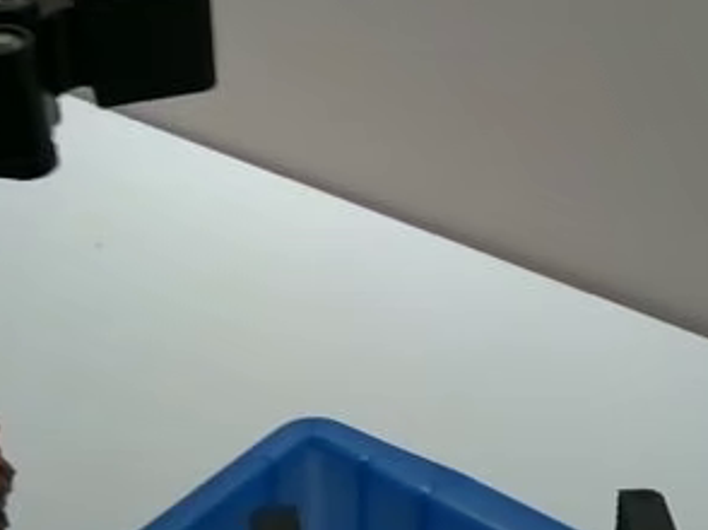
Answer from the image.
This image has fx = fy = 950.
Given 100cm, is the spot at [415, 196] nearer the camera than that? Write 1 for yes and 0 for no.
1
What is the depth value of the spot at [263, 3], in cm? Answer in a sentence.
Along the camera's viewing axis, the spot at [263, 3] is 58.9cm out.
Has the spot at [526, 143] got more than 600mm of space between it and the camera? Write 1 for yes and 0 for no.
0
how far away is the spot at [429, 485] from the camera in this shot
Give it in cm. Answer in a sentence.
From the viewpoint of this photo, the spot at [429, 485] is 27.1cm away.
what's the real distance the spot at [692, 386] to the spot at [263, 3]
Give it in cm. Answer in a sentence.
Going straight from the spot at [692, 386] to the spot at [263, 3] covers 34.1cm.
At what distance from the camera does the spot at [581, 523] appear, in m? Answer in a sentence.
Measured from the camera, the spot at [581, 523] is 0.364m away.
